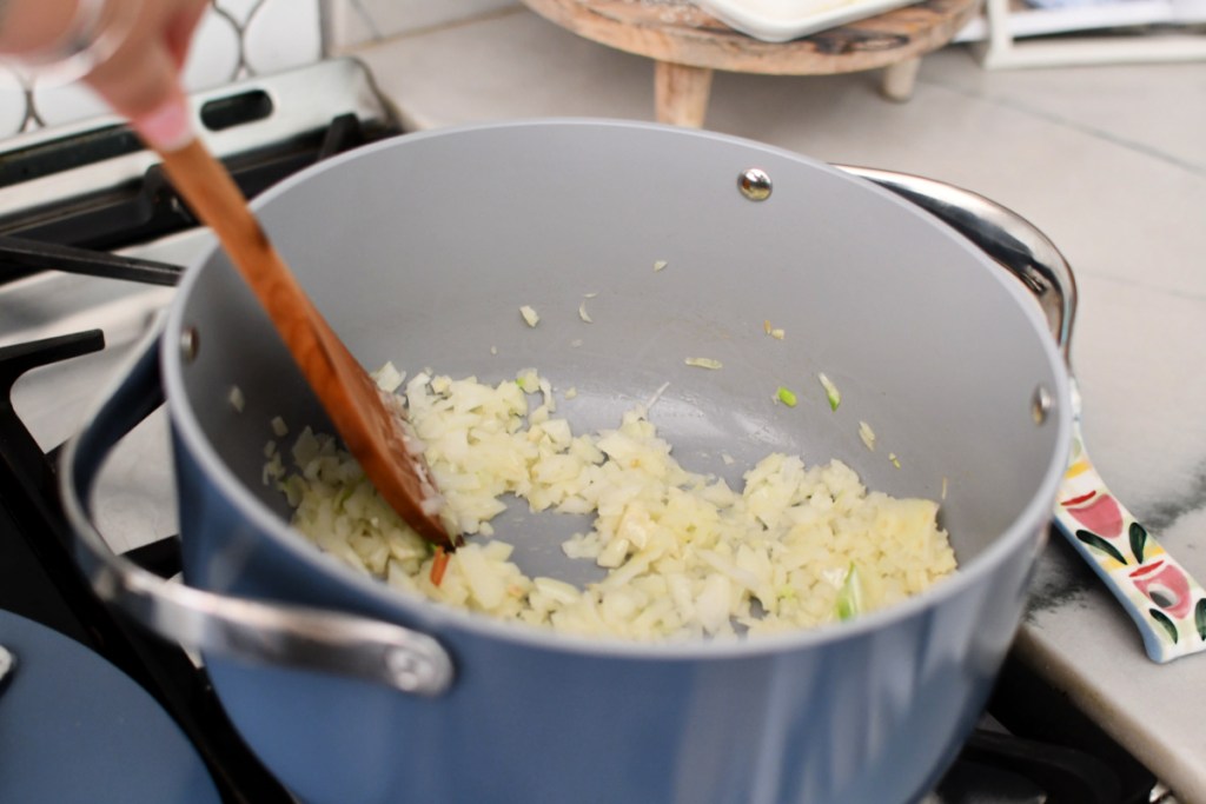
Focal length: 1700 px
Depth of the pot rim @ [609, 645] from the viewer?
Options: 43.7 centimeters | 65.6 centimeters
43.7 centimeters

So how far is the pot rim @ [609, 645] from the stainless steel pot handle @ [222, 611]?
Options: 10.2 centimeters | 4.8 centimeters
10.2 centimeters

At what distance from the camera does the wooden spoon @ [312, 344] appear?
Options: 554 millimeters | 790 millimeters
554 millimeters

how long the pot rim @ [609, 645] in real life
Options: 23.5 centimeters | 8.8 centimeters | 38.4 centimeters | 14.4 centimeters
23.5 centimeters

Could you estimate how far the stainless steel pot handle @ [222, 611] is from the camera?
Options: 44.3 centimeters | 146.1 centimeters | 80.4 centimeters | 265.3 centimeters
44.3 centimeters

